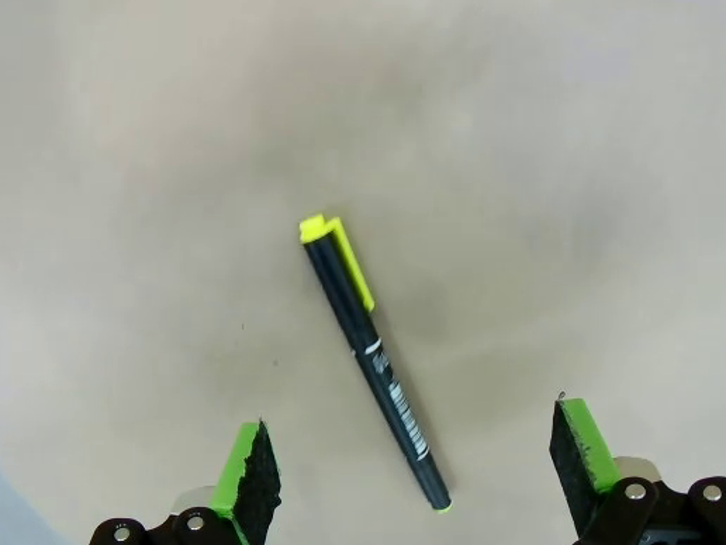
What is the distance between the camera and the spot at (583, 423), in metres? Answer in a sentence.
The camera sees the spot at (583, 423) at a depth of 0.116 metres.
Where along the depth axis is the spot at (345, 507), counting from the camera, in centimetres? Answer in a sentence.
The spot at (345, 507) sits 21.3 centimetres from the camera.
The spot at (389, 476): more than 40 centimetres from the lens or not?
No
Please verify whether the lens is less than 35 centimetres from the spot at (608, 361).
Yes
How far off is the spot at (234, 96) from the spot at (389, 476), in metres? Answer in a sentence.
A straight line from the spot at (389, 476) to the spot at (234, 96) would be 0.161 metres long.
